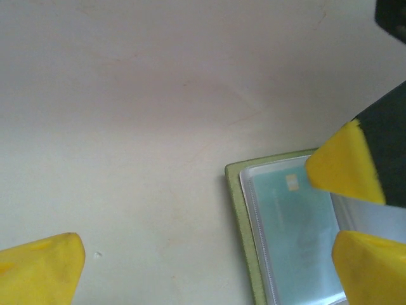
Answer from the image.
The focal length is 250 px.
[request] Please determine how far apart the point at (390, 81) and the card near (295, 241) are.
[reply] approximately 169 millimetres
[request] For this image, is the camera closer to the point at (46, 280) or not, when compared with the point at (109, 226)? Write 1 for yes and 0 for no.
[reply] 1
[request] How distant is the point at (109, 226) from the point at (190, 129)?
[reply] approximately 85 millimetres
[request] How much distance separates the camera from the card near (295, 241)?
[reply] approximately 161 millimetres
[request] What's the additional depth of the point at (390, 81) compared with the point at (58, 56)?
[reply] approximately 41 millimetres
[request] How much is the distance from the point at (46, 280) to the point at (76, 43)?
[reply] approximately 165 millimetres
